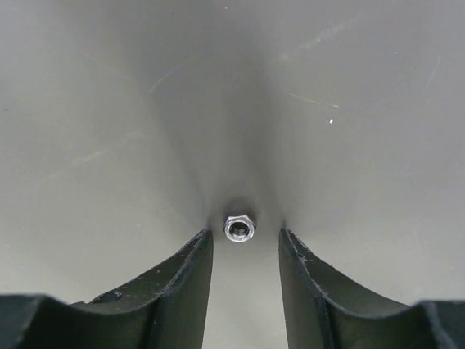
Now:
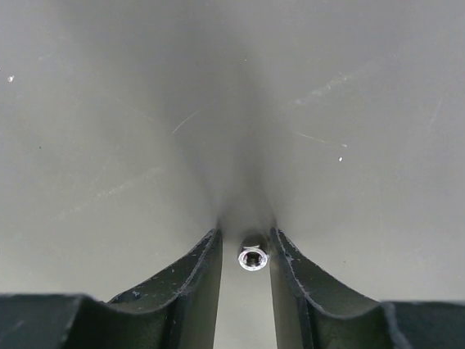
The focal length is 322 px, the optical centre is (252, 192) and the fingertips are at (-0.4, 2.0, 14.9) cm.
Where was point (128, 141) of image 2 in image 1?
[102, 102]
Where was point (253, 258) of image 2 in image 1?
[240, 229]
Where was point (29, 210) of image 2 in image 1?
[0, 180]
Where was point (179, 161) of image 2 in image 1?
[158, 125]
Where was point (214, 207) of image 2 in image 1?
[197, 178]
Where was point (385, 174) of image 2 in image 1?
[380, 139]
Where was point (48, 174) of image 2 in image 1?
[18, 140]
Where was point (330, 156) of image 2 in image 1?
[320, 118]
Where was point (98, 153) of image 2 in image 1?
[70, 116]
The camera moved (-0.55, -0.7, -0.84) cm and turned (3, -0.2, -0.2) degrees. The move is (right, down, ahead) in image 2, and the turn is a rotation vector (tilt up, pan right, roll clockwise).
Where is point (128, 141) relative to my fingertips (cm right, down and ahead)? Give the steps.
Same point in image 1: (102, 102)
Lens distortion: small
Corrected for the turn = (102, 102) rotated by (-3, 0.2, 0.2) degrees = (106, 120)
Disparity in x = 106 - 128 = -22 px
Pixels from centre = 106 - 252 = -146 px
Depth = (focal length * move right - pixels from centre * move ahead) / disparity = (322 * (-0.55) - (-146) * (-0.84)) / (-22) = (-177.1 - 122.64) / (-22) = -299.74 / (-22) = 13.6 cm
Right of the camera = (x - centre x) * depth / focal length = (128 - 252) * 13.6 / 322 = -5.2 cm
Down from the camera = (y - centre y) * depth / focal length = (141 - 192) * 13.6 / 322 = -2.2 cm
From the fingertips = (right, down, depth) - fingertips = (-5.2, -2.2, 13.6) - (-0.4, 2.0, 14.9) = (-4.8, -4.2, -1.3) cm
Would the fingertips close on that exact spot? no
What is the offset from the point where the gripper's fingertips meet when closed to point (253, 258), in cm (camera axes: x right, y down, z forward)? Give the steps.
Same point in image 1: (240, 229)
Lens distortion: small
Corrected for the turn = (240, 229) rotated by (-3, 0.2, 0.2) degrees = (241, 246)
Disparity in x = 241 - 253 = -12 px
Pixels from centre = 241 - 252 = -11 px
Depth = (focal length * move right - pixels from centre * move ahead) / disparity = (322 * (-0.55) - (-11) * (-0.84)) / (-12) = (-177.1 - 9.24) / (-12) = -186.34 / (-12) = 15.5 cm
Right of the camera = (x - centre x) * depth / focal length = (253 - 252) * 15.5 / 322 = 0.0 cm
Down from the camera = (y - centre y) * depth / focal length = (258 - 192) * 15.5 / 322 = 3.2 cm
From the fingertips = (right, down, depth) - fingertips = (0.0, 3.2, 15.5) - (-0.4, 2.0, 14.9) = (0.4, 1.2, 0.6) cm
Would the fingertips close on that exact spot? maybe
